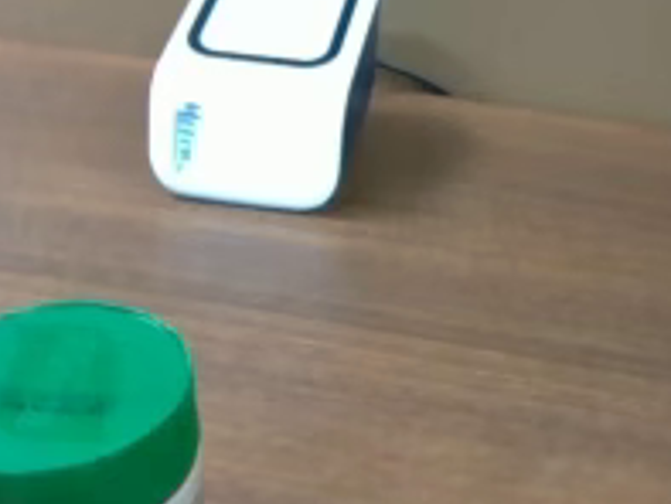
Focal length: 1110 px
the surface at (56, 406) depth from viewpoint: 10.8 inches
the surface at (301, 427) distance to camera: 15.5 inches
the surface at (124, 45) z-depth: 26.6 inches
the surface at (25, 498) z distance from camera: 10.2 inches
